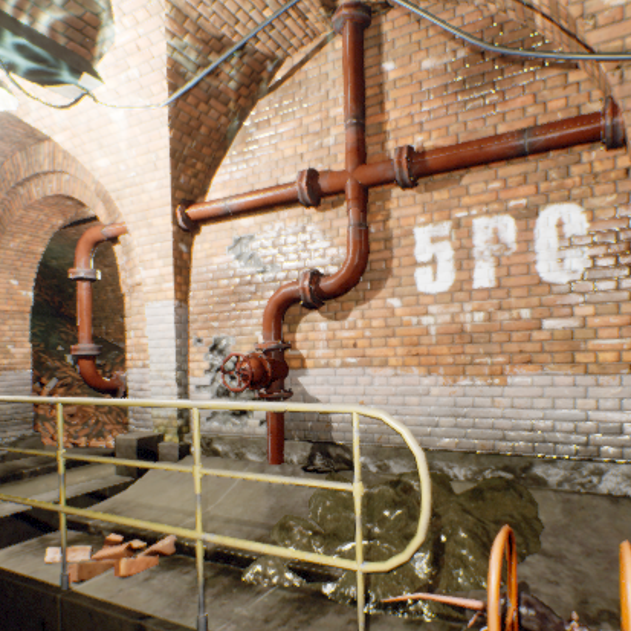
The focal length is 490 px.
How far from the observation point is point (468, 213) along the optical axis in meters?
4.31

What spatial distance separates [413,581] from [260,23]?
4886 millimetres

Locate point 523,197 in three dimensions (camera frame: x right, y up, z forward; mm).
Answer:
(1715, 948, 4094)

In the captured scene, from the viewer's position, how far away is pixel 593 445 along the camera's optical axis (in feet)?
12.1

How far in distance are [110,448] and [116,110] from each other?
641 centimetres

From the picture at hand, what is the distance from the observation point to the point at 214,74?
16.7 ft

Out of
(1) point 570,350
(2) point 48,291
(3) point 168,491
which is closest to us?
(1) point 570,350

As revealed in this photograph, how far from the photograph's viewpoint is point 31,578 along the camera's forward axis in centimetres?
344

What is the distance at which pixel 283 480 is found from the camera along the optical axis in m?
2.44

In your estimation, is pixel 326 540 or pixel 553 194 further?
pixel 553 194

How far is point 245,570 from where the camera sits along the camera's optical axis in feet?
11.2

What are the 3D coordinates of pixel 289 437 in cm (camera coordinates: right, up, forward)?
(-27, -130, 505)

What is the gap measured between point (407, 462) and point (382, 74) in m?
3.62

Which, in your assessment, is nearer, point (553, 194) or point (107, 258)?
point (553, 194)

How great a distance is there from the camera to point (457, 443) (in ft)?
13.8

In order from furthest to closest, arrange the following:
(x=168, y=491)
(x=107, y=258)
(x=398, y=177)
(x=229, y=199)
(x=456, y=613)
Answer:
(x=107, y=258)
(x=229, y=199)
(x=168, y=491)
(x=398, y=177)
(x=456, y=613)

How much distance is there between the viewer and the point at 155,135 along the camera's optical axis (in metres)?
5.28

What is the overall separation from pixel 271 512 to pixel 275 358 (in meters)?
1.52

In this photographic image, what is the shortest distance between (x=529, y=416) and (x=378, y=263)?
1.91m

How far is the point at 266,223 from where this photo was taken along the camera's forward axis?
536 centimetres

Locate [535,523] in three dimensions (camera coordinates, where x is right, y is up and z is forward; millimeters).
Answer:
(1592, -1509, 3374)

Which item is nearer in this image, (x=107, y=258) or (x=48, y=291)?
(x=107, y=258)

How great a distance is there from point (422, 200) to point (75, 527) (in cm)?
439
